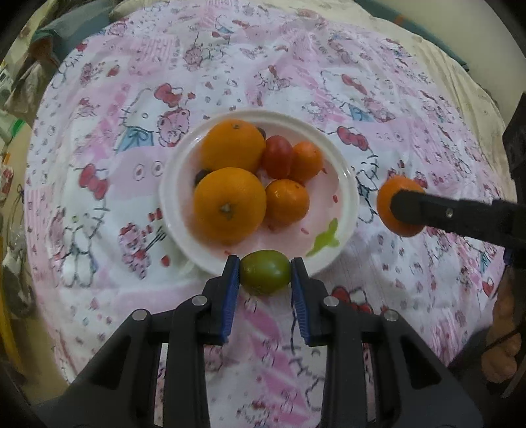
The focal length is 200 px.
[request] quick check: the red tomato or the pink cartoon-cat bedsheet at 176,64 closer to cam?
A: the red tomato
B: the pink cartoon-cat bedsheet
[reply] A: the red tomato
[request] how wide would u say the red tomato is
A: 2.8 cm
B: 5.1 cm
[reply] A: 2.8 cm
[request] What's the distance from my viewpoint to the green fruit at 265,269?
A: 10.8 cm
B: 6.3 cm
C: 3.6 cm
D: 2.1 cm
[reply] A: 10.8 cm
